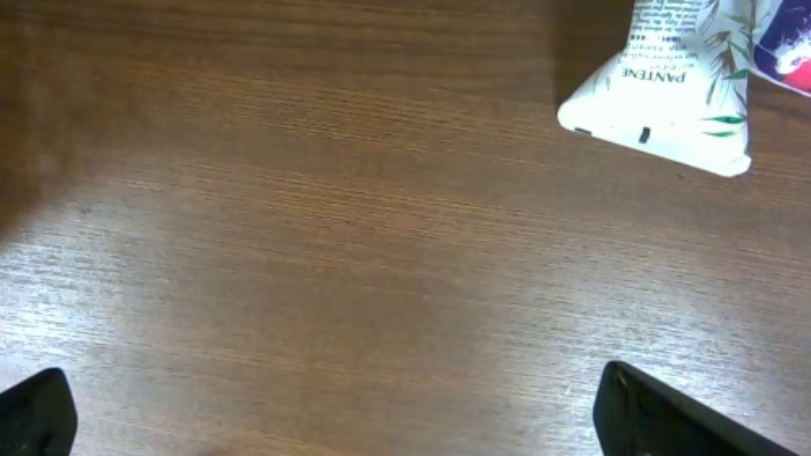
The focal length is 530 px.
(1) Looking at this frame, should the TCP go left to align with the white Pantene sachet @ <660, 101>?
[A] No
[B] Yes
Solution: A
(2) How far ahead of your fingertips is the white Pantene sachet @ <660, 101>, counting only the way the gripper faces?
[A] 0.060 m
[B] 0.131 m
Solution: B
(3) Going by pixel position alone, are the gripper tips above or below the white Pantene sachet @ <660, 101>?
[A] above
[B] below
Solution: B
